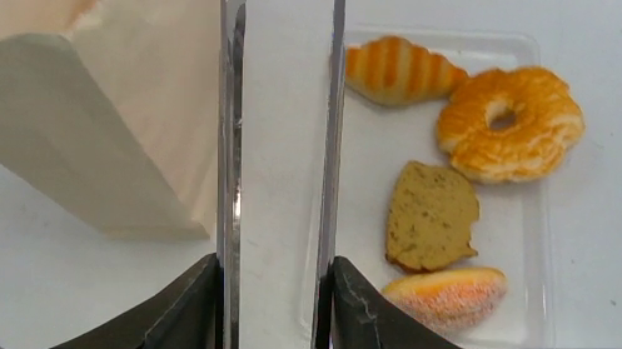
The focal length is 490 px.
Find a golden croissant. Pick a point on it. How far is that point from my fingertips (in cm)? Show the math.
Where the fingertips would meet: pixel (274, 269), depth ≈ 14.9 cm
Golden croissant: pixel (391, 70), depth ≈ 52.8 cm
Ahead = object depth − fingertip depth = 52.8 − 14.9 = 37.9 cm
Right of the fingertips ≈ 10.9 cm
Down from the fingertips ≈ -17.2 cm
Total distance = √(ahead² + right² + down²) = √(37.9² + 10.9² + (-17.2)²) = 43.0 cm
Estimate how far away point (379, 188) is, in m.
0.536
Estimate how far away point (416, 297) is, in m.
0.432
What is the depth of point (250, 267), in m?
0.517
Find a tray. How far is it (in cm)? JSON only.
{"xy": [383, 139], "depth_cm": 55.8}
